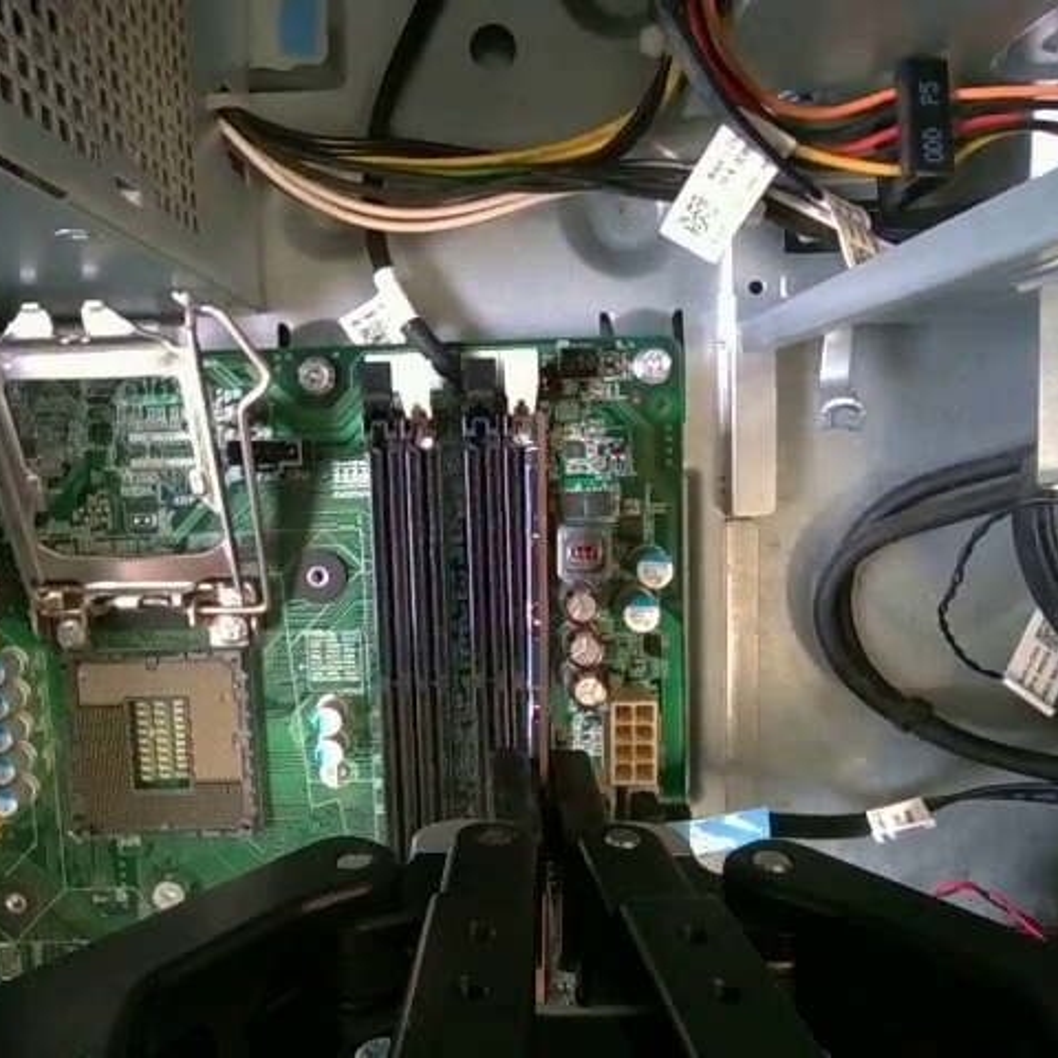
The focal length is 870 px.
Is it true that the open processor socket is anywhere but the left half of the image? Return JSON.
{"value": "no"}
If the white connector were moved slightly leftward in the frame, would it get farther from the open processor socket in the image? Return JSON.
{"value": "no"}
